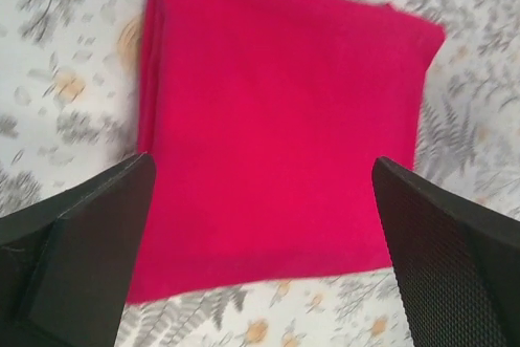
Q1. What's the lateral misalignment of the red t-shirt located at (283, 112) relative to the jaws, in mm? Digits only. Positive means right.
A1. +13

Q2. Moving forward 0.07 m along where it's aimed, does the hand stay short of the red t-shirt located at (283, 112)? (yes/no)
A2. Yes

